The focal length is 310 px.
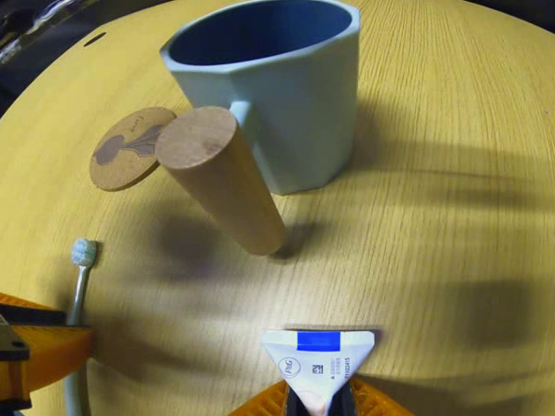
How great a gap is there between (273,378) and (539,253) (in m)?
0.156

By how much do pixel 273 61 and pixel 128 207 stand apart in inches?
5.76

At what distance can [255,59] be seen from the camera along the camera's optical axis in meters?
0.131

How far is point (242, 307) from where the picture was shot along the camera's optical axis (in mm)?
134

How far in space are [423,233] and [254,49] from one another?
5.12 inches

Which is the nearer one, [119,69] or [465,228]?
[465,228]

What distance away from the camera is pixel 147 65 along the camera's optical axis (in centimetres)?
25.2

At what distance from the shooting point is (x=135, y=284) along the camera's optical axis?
0.501 ft

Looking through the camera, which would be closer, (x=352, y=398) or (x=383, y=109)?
(x=352, y=398)

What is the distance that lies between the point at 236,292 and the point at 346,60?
12.1cm

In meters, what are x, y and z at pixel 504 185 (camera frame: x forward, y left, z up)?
(0.132, -0.124, 0.021)

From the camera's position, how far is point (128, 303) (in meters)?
0.149

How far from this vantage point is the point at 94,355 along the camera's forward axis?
0.460 ft

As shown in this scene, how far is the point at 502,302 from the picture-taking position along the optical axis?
106 millimetres

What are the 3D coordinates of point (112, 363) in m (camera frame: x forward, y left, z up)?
(0.136, 0.104, -0.096)

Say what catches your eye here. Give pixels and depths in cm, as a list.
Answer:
- coaster (131, 147): 19.3 cm
- wooden handle (217, 177): 6.6 cm
- toothbrush (77, 289): 15.8 cm
- white toothpaste tube (320, 359): 10.5 cm
- light blue cup (273, 93): 8.4 cm

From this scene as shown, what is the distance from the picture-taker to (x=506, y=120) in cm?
15.1

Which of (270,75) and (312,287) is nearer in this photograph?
(270,75)
